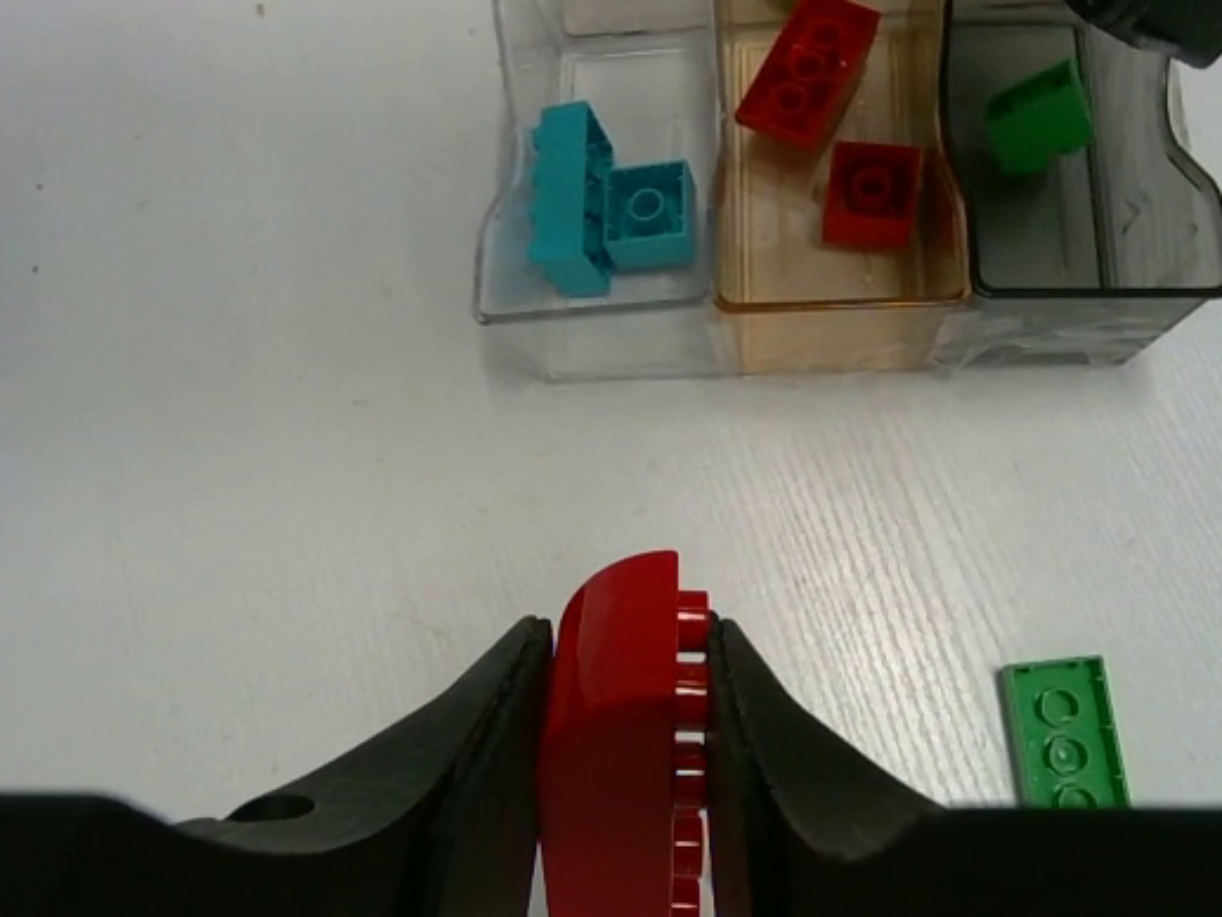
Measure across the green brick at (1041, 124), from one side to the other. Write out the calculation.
Actual size: about 3.1 cm
Opposite edges: (1020, 81), (1058, 157)
Apparent size = sqrt((1058 - 1020)^2 + (157 - 81)^2) = 85 px
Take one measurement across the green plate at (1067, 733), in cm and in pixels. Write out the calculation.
Actual size: about 3.5 cm
Opposite edges: (1008, 745), (1113, 728)
Apparent size = sqrt((1113 - 1008)^2 + (745 - 728)^2) = 106 px
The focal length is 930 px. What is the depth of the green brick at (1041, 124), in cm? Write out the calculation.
Distance from the camera = focal length * actual size / apparent size = 930 * 3.1 / 85 = 33.9 cm
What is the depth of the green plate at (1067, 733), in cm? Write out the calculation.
Distance from the camera = focal length * actual size / apparent size = 930 * 3.5 / 106 = 30.7 cm
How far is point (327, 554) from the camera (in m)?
0.36
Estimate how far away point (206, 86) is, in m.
0.41
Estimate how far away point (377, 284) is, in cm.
38.0
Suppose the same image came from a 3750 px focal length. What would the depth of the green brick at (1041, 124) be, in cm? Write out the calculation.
Distance from the camera = focal length * actual size / apparent size = 3750 * 3.1 / 85 = 136.8 cm
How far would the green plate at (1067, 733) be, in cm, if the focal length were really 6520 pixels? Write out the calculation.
Distance from the camera = focal length * actual size / apparent size = 6520 * 3.5 / 106 = 215.3 cm
